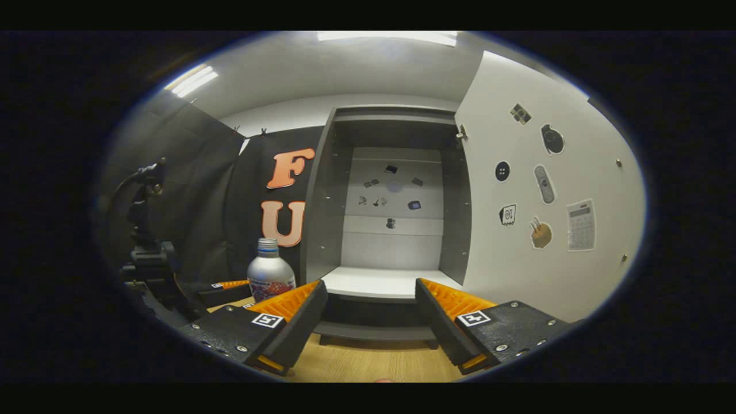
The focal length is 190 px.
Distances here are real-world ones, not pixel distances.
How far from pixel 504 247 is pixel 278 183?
3.310ft

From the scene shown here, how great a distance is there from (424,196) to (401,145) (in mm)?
242

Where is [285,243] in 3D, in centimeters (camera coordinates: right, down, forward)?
(-42.9, 18.6, 86.4)

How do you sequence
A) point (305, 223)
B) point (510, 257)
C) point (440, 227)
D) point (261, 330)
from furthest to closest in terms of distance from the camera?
point (440, 227)
point (305, 223)
point (510, 257)
point (261, 330)

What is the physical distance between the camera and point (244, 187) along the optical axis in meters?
0.908

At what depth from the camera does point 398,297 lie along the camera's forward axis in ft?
1.210

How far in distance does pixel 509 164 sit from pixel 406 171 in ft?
1.580

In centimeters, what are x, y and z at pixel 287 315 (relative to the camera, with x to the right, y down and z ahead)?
(-4.8, 7.0, 8.4)

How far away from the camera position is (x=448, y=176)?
1.893ft

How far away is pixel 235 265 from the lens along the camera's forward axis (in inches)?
32.74

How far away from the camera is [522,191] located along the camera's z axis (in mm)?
182

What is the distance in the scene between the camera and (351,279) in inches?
18.82

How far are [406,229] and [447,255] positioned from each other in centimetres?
18.1

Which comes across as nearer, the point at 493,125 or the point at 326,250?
the point at 493,125

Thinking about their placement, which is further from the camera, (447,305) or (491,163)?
(491,163)

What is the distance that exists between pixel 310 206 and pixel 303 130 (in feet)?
2.770

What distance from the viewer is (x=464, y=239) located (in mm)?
411

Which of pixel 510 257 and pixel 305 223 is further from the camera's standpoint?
pixel 305 223

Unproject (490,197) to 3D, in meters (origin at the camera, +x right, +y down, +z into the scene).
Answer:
(0.215, -0.028, 0.274)

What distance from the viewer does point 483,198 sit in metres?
0.300

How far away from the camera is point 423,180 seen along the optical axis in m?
0.667

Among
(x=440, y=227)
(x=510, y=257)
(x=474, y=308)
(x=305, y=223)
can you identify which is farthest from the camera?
(x=440, y=227)

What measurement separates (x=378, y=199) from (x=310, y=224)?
325 mm
